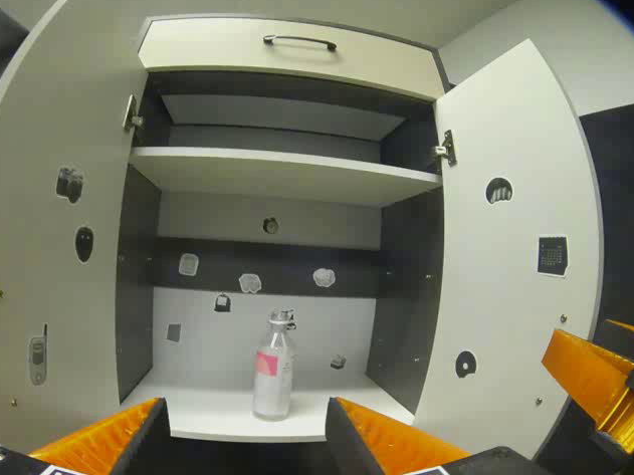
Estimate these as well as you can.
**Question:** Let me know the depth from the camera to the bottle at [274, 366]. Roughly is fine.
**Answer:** 0.42m

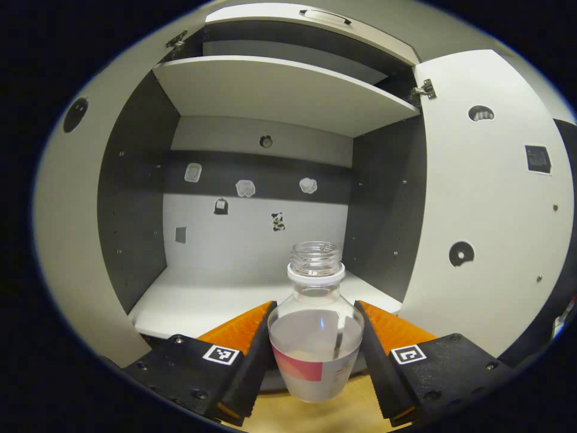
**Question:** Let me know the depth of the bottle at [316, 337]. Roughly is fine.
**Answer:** 0.09m

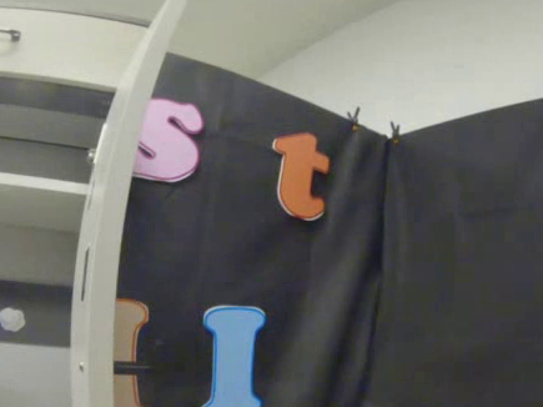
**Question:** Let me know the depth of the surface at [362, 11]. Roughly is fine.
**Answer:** 1.77m

